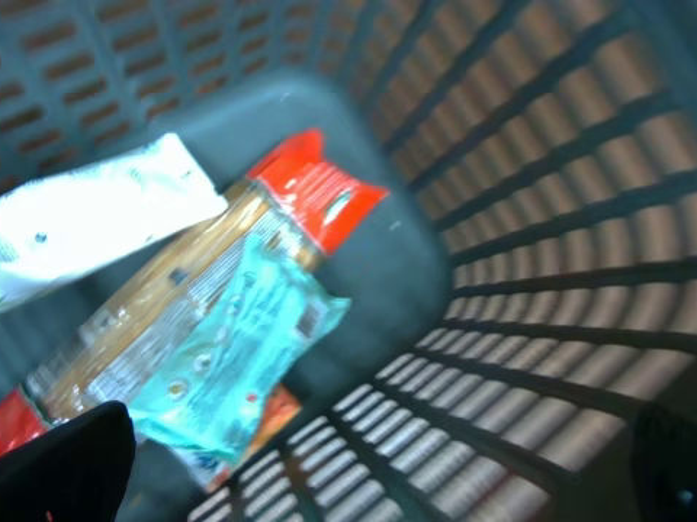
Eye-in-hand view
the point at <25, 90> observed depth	243 mm
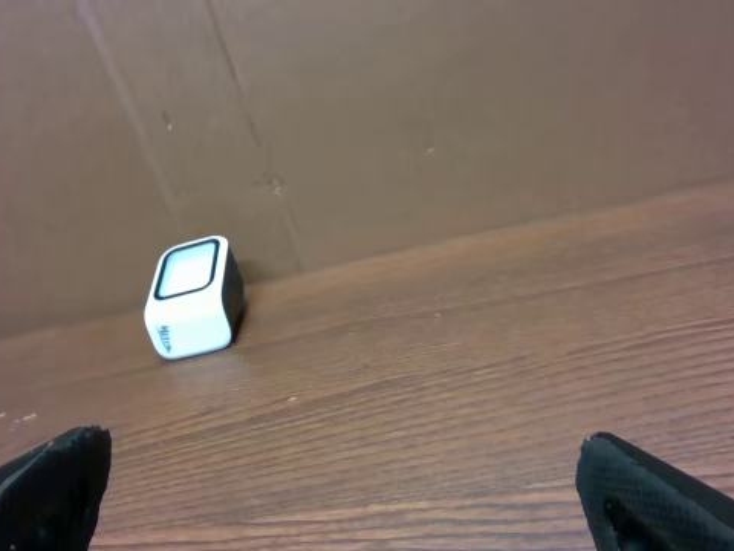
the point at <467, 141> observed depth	581 mm
